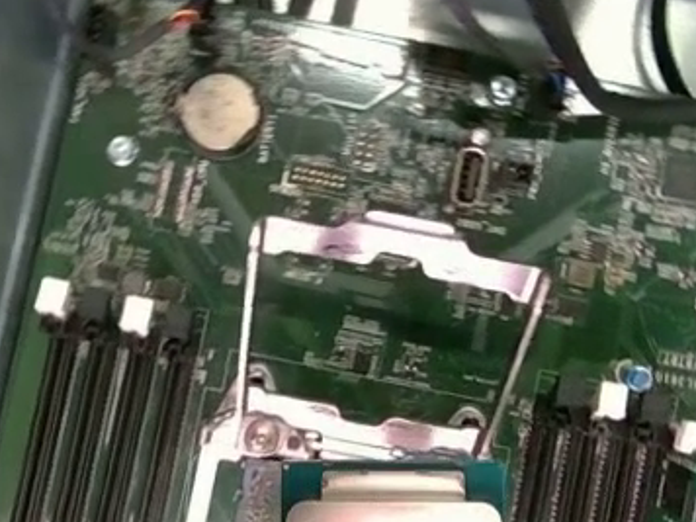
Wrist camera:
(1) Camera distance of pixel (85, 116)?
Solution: 20.3 cm
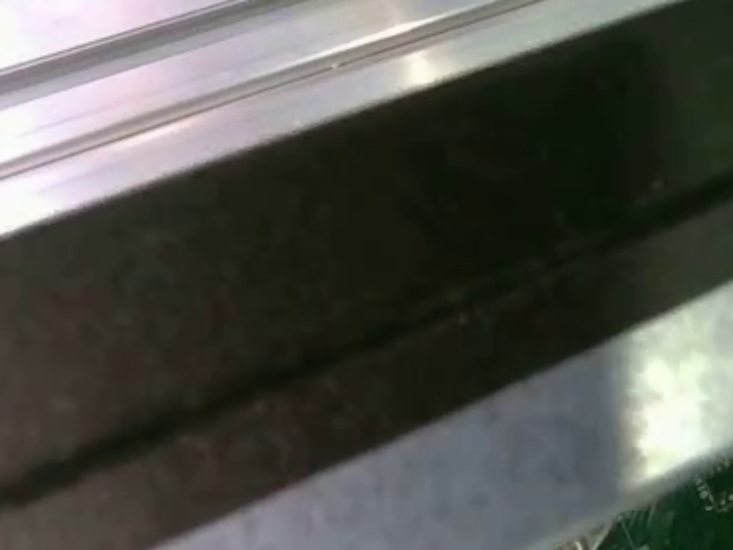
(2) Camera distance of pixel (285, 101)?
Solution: 20.5 cm
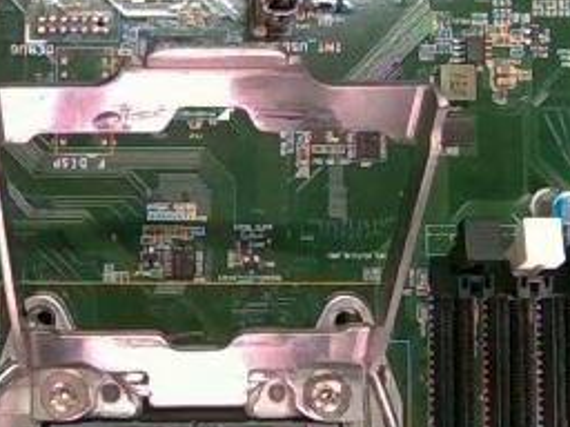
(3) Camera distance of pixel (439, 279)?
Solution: 16.8 cm
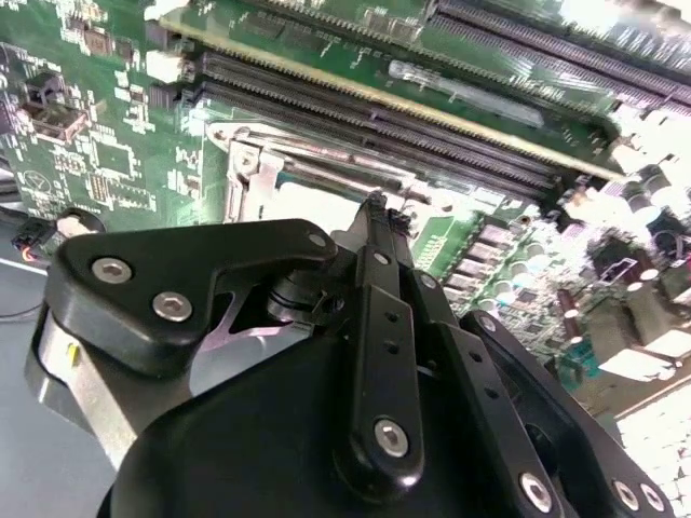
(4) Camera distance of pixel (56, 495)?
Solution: 17.9 cm
